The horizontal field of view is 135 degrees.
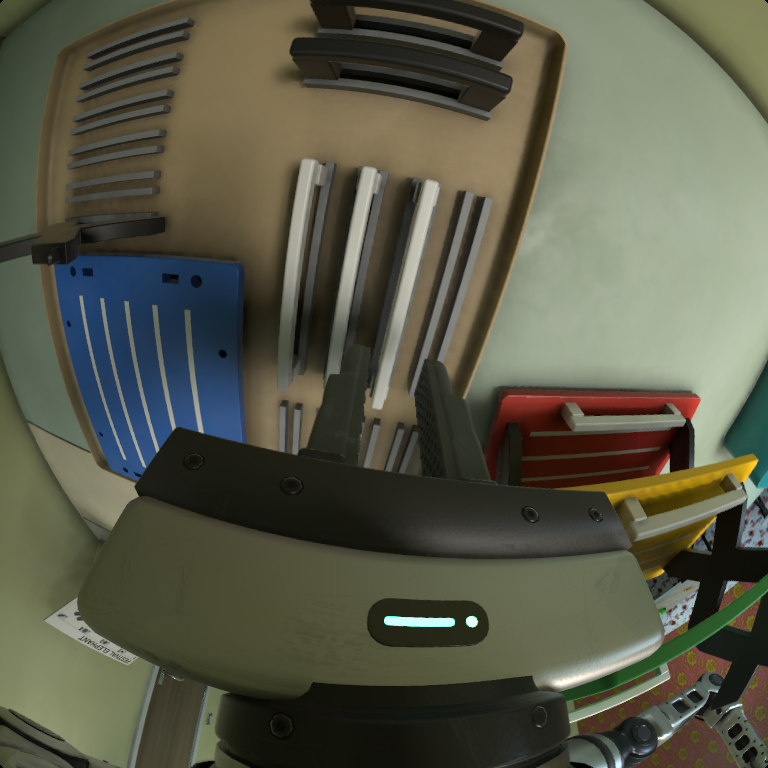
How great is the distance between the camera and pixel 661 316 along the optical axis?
21.3cm

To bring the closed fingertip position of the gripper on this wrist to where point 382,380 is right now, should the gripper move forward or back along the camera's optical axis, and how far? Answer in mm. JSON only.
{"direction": "forward", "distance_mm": 55}

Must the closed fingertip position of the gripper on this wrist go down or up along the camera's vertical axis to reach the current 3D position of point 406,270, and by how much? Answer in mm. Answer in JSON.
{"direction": "up", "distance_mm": 56}

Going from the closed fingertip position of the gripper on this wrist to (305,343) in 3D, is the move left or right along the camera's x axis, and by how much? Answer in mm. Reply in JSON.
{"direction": "left", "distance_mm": 60}

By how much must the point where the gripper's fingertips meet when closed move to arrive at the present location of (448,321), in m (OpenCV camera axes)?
(0.040, -0.037, 0.064)

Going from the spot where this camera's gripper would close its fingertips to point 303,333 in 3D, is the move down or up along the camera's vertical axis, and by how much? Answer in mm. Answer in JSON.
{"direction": "up", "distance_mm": 29}

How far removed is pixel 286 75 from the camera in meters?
0.135

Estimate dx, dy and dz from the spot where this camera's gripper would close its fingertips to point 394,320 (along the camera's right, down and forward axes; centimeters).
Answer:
(0.2, -3.1, 3.4)

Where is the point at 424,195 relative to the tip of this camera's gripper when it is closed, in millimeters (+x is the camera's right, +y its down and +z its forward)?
(17, -92, -4)

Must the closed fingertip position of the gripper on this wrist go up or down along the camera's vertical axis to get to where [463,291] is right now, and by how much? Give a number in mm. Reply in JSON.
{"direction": "up", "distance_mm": 54}

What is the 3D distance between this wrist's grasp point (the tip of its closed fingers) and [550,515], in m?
0.102

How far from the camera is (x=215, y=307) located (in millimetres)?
189

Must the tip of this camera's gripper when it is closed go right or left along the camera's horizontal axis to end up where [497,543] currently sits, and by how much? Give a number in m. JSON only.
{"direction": "right", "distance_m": 0.017}

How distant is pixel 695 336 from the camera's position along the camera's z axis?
21.9cm

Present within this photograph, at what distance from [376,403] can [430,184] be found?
0.140 metres

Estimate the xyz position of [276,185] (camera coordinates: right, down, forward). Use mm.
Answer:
(-70, -129, 177)

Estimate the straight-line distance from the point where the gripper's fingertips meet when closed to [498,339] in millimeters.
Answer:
120

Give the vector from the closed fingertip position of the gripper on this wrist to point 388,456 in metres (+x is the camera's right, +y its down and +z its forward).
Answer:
(0.000, 0.071, 0.136)
